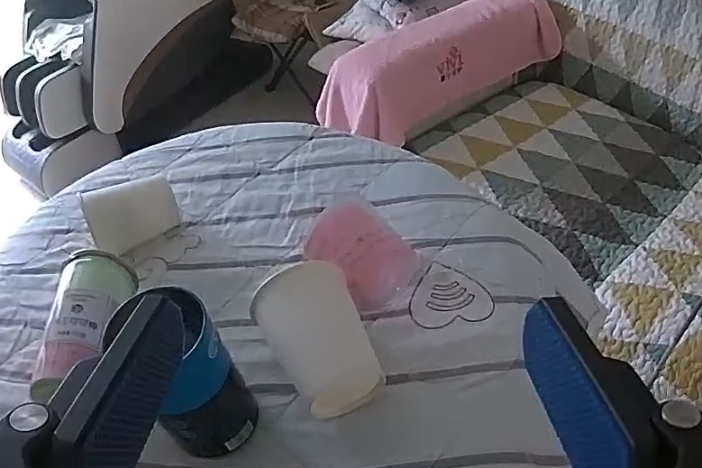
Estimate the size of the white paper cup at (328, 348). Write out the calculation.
Real size ≈ 10.4 cm
Edges: (282, 269), (362, 405)
Apparent size = √((362 − 282)² + (405 − 269)²) = 158 px
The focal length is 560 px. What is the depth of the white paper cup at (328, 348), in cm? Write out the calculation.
Distance = focal length × real size ÷ apparent size = 560 × 10.4 ÷ 158 = 36.9 cm
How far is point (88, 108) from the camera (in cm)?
177.0
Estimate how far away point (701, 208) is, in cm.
90.1
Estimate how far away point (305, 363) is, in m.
0.330
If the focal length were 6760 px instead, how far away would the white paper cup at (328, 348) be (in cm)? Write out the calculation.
Distance = focal length × real size ÷ apparent size = 6760 × 10.4 ÷ 158 = 445.0 cm
